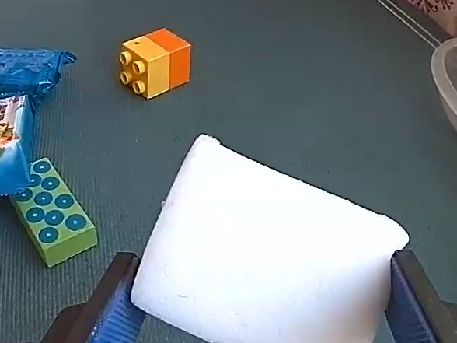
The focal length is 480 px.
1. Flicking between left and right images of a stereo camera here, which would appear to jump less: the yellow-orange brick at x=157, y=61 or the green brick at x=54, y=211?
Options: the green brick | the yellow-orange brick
the yellow-orange brick
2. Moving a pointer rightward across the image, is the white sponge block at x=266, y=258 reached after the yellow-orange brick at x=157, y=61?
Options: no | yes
yes
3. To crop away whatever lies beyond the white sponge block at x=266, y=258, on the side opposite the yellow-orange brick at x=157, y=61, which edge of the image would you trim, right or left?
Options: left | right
right
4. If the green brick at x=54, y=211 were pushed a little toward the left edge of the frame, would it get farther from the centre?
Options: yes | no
yes
